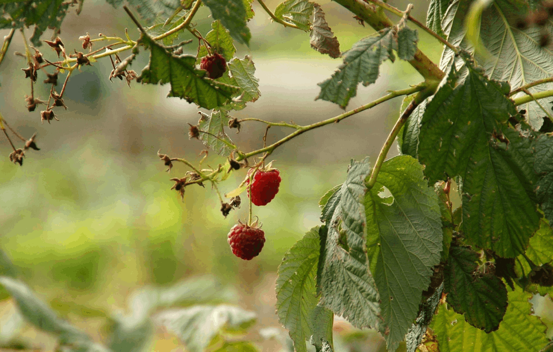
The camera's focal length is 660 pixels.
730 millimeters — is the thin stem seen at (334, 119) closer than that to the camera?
Yes
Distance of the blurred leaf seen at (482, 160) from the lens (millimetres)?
~293 millimeters
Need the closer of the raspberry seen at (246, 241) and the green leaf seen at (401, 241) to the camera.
The green leaf
